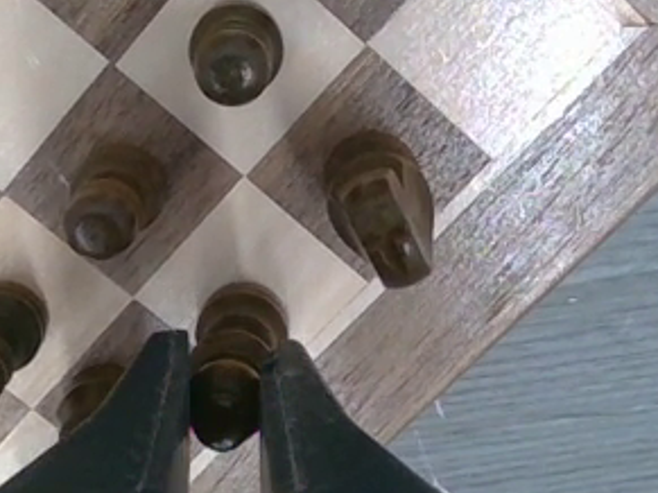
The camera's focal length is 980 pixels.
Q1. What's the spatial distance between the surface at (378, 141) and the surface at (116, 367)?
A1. approx. 2.5 inches

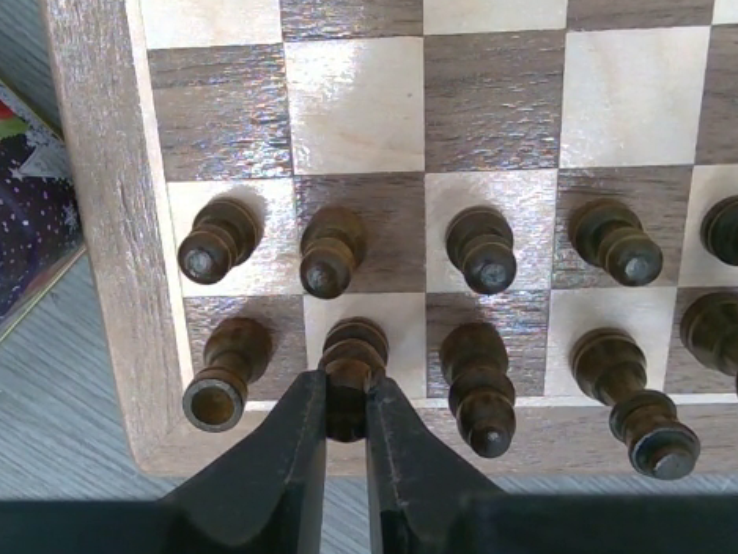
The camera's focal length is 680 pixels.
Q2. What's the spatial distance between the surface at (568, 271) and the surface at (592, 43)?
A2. approx. 2.0 inches

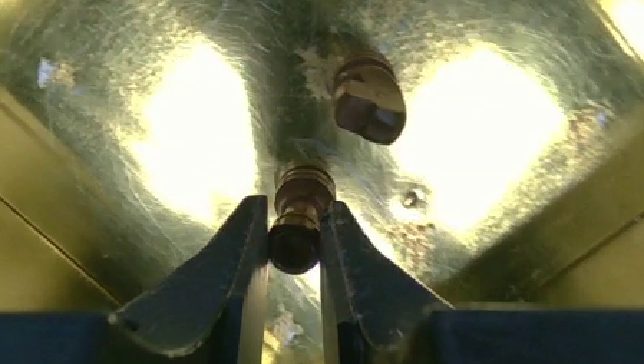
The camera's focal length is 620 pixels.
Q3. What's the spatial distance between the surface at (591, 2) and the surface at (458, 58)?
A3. approx. 1.4 inches

